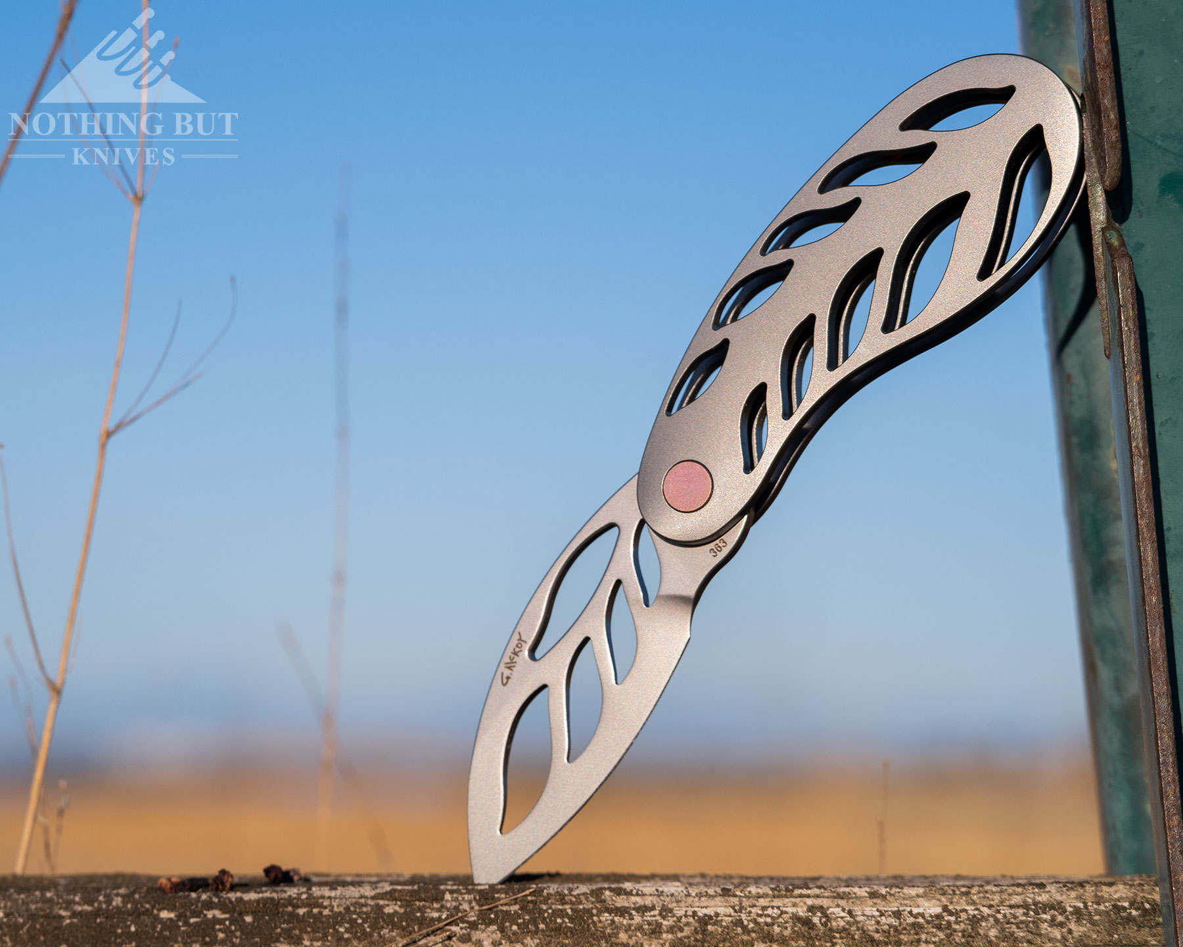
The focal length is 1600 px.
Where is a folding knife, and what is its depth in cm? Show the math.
Location: (782, 399)
Endpoints: (468, 843), (1030, 62)
Size in the image = sqrt((1030 - 468)^2 + (843 - 62)^2) = 962 px
Actual size ≈ 16.3 cm
Distance from the camera = focal length * actual size / size in the image = 1600 * 16.3 / 962 = 27.1 cm
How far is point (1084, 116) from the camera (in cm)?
25.7
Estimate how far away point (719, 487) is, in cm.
27.0
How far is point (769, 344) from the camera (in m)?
0.27
